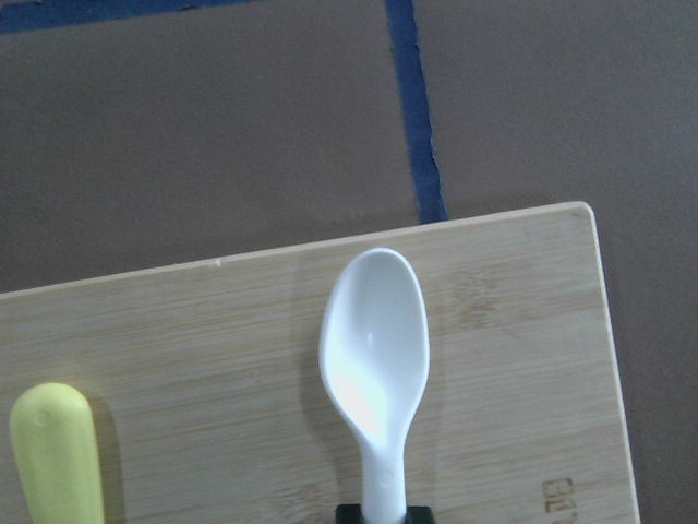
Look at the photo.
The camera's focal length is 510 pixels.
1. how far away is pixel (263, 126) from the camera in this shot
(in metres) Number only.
0.171
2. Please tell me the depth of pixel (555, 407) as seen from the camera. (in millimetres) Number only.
160
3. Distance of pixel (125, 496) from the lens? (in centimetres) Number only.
15.2
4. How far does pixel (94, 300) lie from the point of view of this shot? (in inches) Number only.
6.0
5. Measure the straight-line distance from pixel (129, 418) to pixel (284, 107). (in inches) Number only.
4.3
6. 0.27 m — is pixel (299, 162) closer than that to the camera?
yes
